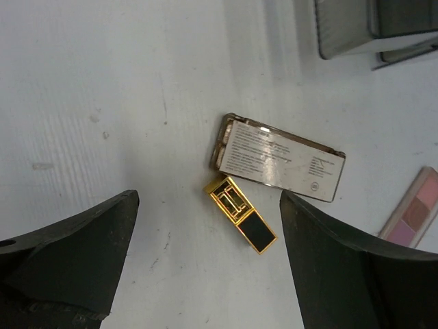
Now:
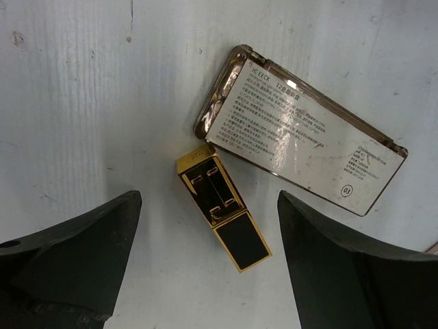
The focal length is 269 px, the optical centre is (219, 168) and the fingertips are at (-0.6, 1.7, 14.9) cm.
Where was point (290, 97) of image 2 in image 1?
[263, 136]
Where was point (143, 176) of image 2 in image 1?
[184, 203]
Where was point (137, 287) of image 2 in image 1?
[190, 287]
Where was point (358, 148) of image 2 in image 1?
[313, 158]
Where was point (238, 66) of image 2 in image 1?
[230, 125]
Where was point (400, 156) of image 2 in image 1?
[340, 157]
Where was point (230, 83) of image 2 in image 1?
[227, 135]
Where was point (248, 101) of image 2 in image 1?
[240, 143]
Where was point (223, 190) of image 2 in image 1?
[237, 199]
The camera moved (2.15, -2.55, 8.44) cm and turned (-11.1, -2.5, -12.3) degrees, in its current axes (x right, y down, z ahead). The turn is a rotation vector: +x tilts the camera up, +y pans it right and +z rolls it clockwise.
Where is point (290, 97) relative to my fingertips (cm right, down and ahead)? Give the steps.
In image 1: (263, 136)
Lens distortion: small
With the camera's turn undone = (263, 136) rotated by (11.1, 2.5, 12.3) degrees = (289, 93)
Parallax in y = 93 - 97 = -4 px, too small to triangulate
Depth ≈ 14.0 cm
Right of the camera = (x - centre x) * depth / focal length = (290 - 219) * 14.0 / 269 = 3.7 cm
Down from the camera = (y - centre y) * depth / focal length = (97 - 168) * 14.0 / 269 = -3.7 cm
Offset = (right, down, depth) - fingertips = (3.7, -3.7, 14.0) - (-0.6, 1.7, 14.9) = (4.3, -5.4, -0.9) cm
Between the fingers? no
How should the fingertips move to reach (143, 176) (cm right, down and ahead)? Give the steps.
In image 1: (184, 203)
Lens distortion: small
With the camera's turn undone = (184, 203) rotated by (11.1, 2.5, 12.3) degrees = (195, 144)
Parallax in x = 195 - 143 = 52 px
Pixels from centre = 195 - 219 = -24 px
Depth = (focal length * move right - pixels from centre * move ahead) / parallax = (269 * 2.15 - (-24) * 8.44) / 52 = (578.35 - (-202.56)) / 52 = 780.91 / 52 = 15.0 cm
Right of the camera = (x - centre x) * depth / focal length = (143 - 219) * 15.0 / 269 = -4.2 cm
Down from the camera = (y - centre y) * depth / focal length = (176 - 168) * 15.0 / 269 = 0.4 cm
Offset = (right, down, depth) - fingertips = (-4.2, 0.4, 15.0) - (-0.6, 1.7, 14.9) = (-3.6, -1.3, 0.1) cm
Between the fingers? maybe
